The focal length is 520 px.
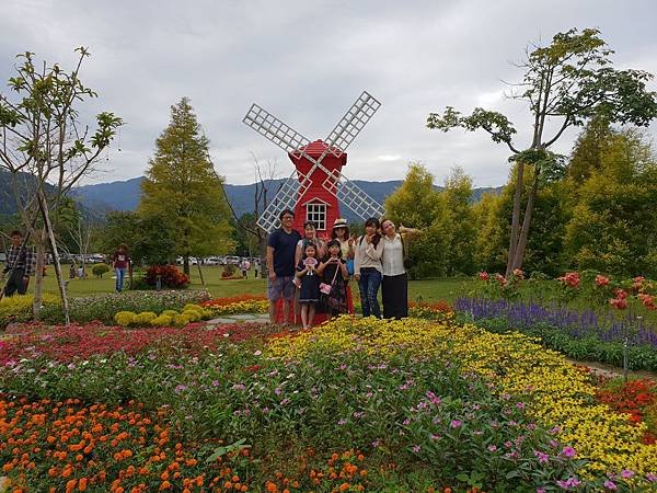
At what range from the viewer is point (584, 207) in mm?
18000

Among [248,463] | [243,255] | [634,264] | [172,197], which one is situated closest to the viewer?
[248,463]

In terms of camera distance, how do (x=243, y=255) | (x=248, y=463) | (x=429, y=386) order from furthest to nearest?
(x=243, y=255)
(x=429, y=386)
(x=248, y=463)

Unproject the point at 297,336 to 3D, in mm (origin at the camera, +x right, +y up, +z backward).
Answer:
(-386, -1116, -6367)

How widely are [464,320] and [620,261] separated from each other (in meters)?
11.9

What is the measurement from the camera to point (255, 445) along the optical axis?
3.50 metres

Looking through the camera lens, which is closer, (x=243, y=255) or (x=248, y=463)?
(x=248, y=463)

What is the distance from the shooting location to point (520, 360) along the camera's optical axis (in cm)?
523

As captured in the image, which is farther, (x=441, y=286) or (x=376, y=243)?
(x=441, y=286)

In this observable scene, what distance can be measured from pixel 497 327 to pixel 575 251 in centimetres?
1334

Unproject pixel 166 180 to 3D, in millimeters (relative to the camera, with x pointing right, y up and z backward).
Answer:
(-8356, 3427, -26656)

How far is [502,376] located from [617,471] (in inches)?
78.8

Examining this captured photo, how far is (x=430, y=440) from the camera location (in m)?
3.07

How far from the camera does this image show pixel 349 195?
39.0 ft

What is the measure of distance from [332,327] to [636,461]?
155 inches

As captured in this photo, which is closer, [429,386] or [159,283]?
[429,386]

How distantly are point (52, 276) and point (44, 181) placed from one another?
2554 centimetres

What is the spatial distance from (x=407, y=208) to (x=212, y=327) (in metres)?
15.9

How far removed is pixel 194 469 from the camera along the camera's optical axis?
328 cm

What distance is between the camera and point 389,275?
7.29m

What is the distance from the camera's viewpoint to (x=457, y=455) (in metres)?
3.02

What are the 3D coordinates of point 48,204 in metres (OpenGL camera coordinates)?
(-4.72, 0.71, -8.70)

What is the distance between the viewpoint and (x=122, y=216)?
20125 mm
